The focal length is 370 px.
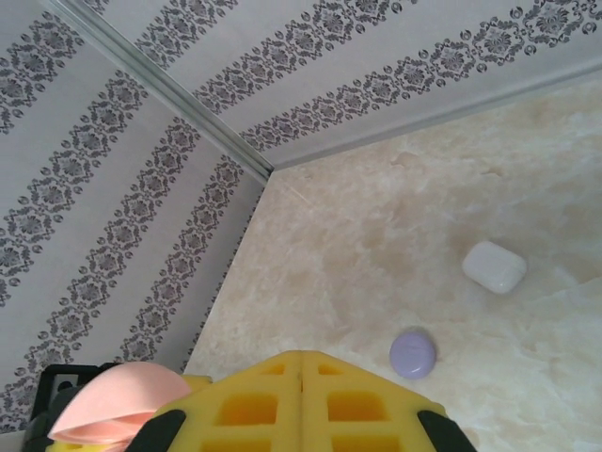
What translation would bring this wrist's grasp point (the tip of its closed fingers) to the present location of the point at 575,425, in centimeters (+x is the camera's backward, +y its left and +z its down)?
(-19.5, -21.5, 11.8)

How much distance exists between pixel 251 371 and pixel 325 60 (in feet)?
1.967

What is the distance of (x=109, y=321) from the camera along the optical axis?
0.679m

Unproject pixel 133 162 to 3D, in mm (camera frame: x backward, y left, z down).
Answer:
(-727, 332, -133)

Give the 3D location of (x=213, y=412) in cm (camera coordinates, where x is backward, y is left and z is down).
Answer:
(-6.4, 1.5, 3.2)

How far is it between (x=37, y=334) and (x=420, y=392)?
0.601 metres

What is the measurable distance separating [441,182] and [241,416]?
495 mm

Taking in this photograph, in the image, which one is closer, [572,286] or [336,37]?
[572,286]

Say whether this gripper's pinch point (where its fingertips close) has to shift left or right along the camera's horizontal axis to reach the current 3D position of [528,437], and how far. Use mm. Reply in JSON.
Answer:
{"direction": "right", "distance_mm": 188}

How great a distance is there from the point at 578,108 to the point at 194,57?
2.014 feet

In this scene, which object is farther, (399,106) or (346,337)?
(399,106)

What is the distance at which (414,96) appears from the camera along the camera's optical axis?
59.3 cm

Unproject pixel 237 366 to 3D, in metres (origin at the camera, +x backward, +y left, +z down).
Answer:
(-0.599, 0.103, 0.222)

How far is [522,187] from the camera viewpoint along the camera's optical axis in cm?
42.4

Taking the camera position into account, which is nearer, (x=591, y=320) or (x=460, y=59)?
(x=591, y=320)

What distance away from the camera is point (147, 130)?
75.0cm

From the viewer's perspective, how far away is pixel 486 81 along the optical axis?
20.71 inches

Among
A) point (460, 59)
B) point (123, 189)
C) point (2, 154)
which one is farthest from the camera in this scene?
point (123, 189)

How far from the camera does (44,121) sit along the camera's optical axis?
24.76 inches

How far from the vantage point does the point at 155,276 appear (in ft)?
2.437

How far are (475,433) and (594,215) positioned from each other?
0.238 m

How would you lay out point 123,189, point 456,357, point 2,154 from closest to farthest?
point 456,357, point 2,154, point 123,189

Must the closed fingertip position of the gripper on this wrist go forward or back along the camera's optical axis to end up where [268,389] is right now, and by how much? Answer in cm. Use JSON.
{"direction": "back", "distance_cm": 2.2}

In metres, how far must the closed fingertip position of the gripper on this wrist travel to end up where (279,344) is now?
0.486

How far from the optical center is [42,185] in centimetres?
62.1

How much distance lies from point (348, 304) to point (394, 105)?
346 millimetres

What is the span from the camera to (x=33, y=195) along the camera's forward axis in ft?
2.005
